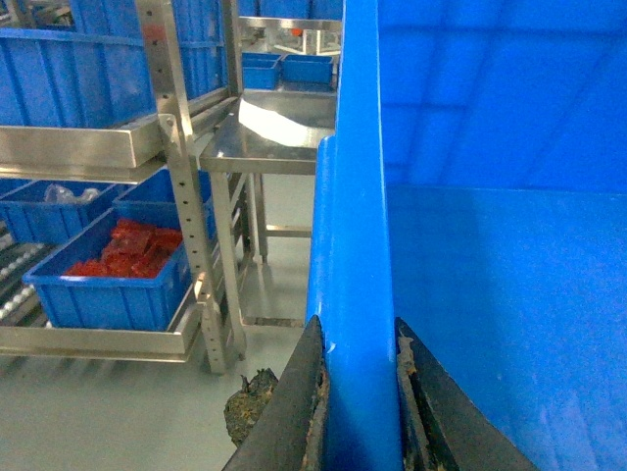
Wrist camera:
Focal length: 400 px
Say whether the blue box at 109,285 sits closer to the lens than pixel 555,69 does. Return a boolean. False
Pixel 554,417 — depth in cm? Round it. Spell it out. Twenty-two centimetres.
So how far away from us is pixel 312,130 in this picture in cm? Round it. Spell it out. One hundred fourteen centimetres.
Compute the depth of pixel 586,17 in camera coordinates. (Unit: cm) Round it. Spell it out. Nineteen centimetres.
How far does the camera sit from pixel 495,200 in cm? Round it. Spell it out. Thirty centimetres.
